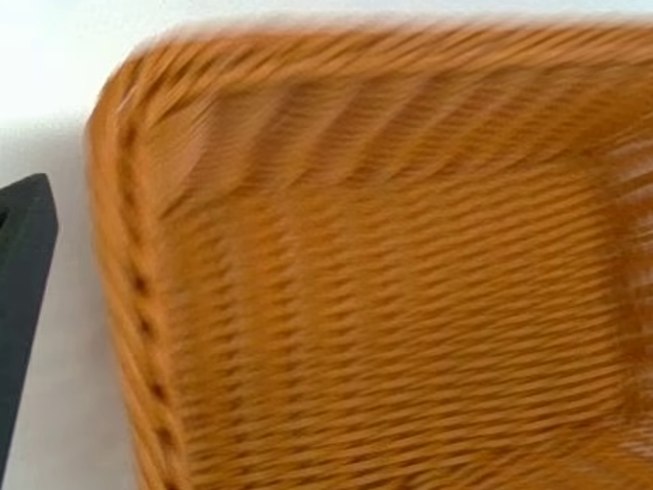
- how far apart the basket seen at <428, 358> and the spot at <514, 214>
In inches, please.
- About 3.0 inches.
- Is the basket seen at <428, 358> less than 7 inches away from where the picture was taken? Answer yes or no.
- No.
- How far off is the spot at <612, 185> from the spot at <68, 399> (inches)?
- About 10.1 inches.
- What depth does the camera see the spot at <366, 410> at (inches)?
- About 13.6 inches.
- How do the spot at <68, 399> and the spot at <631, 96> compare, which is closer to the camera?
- The spot at <68, 399>.
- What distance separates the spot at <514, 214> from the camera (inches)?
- About 15.3 inches.
